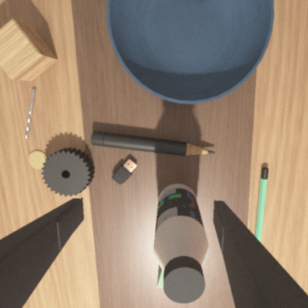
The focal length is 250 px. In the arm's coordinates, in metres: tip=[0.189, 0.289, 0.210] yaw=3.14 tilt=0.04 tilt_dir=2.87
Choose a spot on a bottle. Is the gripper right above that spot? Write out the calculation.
Bottle: at (180, 244)
Where the gripper would land: (158, 152)
Offset right in the image: about 0.022 m
Offset up in the image: about -0.050 m
Image right, in the arm's axes = (cos(yaw), sin(yaw)) = (cos(3.14), sin(3.14)) = (-1.000, 0.002)
Image up, in the arm's axes = (-sin(yaw), cos(yaw)) = (-0.002, -1.000)
Move = offset right * image right + offset up * image up = 0.022 * (-1.000, 0.002) + (-0.050) * (-0.002, -1.000) = (-0.022, 0.050) m
New position = tip + move = (0.189, 0.289) + (-0.022, 0.050) = (0.167, 0.339) m
Length of the move = sqrt((-0.022)^2 + 0.050^2) = 0.055 m
Lined up (within 0.02 m)? 0.055 >= 0.02, so no
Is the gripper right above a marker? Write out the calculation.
Marker: at (146, 143)
Where the gripper would land: (158, 152)
Offset right in the image: about -0.014 m
Offset up in the image: about 0.011 m
Image right, in the arm's axes = (cos(yaw), sin(yaw)) = (cos(3.14), sin(3.14)) = (-1.000, 0.002)
Image up, in the arm's axes = (-sin(yaw), cos(yaw)) = (-0.002, -1.000)
Move = offset right * image right + offset up * image up = -0.014 * (-1.000, 0.002) + 0.011 * (-0.002, -1.000) = (0.014, -0.011) m
New position = tip + move = (0.189, 0.289) + (0.014, -0.011) = (0.203, 0.278) m
Length of the move = sqrt(0.014^2 + (-0.011)^2) = 0.018 m
Lined up (within 0.02 m)? 0.018 < 0.02, so yes
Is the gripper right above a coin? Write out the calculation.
Coin: at (37, 159)
Where the gripper would land: (158, 152)
Offset right in the image: about -0.145 m
Offset up in the image: about -0.011 m
Image right, in the arm's axes = (cos(yaw), sin(yaw)) = (cos(3.14), sin(3.14)) = (-1.000, 0.002)
Image up, in the arm's axes = (-sin(yaw), cos(yaw)) = (-0.002, -1.000)
Move = offset right * image right + offset up * image up = -0.145 * (-1.000, 0.002) + (-0.011) * (-0.002, -1.000) = (0.145, 0.011) m
New position = tip + move = (0.189, 0.289) + (0.145, 0.011) = (0.334, 0.300) m
Length of the move = sqrt(0.145^2 + 0.011^2) = 0.145 m
Lined up (within 0.02 m)? 0.145 >= 0.02, so no
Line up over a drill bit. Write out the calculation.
Drill bit: at (30, 112)
Where the gripper would land: (158, 152)
Offset right in the image: about -0.146 m
Offset up in the image: about 0.044 m
Image right, in the arm's axes = (cos(yaw), sin(yaw)) = (cos(3.14), sin(3.14)) = (-1.000, 0.002)
Image up, in the arm's axes = (-sin(yaw), cos(yaw)) = (-0.002, -1.000)
Move = offset right * image right + offset up * image up = -0.146 * (-1.000, 0.002) + 0.044 * (-0.002, -1.000) = (0.146, -0.044) m
New position = tip + move = (0.189, 0.289) + (0.146, -0.044) = (0.335, 0.245) m
Length of the move = sqrt(0.146^2 + (-0.044)^2) = 0.152 m
Already lined up (within 0.02 m)? 0.152 >= 0.02, so no
